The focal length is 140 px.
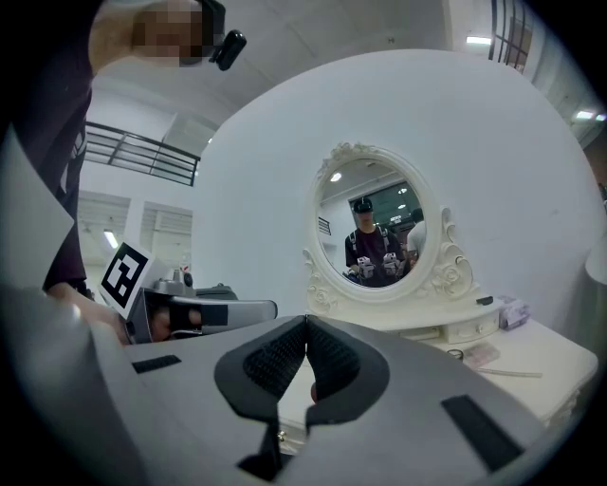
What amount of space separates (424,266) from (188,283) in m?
0.61

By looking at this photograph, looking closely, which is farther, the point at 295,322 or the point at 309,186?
the point at 309,186

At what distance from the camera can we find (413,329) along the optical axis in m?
0.39

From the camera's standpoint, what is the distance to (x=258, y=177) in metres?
0.98

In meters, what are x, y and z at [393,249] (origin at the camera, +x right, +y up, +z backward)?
(0.342, -0.014, -0.521)

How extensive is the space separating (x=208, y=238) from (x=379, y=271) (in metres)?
1.67

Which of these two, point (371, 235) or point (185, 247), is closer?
point (371, 235)

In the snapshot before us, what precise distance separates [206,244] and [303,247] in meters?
1.34

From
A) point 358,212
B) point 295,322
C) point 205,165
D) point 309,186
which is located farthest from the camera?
point 205,165

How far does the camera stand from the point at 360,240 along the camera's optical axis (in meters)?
0.59

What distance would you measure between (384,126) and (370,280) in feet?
2.31

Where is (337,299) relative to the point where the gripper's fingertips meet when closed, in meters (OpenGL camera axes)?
(0.136, -0.176, -0.477)

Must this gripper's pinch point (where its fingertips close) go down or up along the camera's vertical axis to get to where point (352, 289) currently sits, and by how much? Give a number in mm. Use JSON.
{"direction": "down", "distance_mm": 122}

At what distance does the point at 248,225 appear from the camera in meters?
0.99

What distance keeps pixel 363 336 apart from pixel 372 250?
0.55m

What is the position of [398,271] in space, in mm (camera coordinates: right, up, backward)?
(357, -102, -499)

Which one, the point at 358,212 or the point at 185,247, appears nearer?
the point at 358,212

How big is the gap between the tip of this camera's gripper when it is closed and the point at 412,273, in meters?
0.50

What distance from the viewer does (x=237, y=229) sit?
1078mm

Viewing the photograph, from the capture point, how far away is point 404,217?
19.74 inches

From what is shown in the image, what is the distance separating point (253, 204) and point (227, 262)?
22.06 inches

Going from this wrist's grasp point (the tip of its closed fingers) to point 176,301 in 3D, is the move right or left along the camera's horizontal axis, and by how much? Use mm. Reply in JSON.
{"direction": "left", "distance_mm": 103}

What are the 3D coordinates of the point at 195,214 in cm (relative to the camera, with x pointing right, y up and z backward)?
(-163.6, 45.3, -178.8)

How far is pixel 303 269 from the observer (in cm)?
71.9

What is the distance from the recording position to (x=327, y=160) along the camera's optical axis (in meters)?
0.63

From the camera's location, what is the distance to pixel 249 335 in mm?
71

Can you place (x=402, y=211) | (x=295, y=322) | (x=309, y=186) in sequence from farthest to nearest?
1. (x=309, y=186)
2. (x=402, y=211)
3. (x=295, y=322)
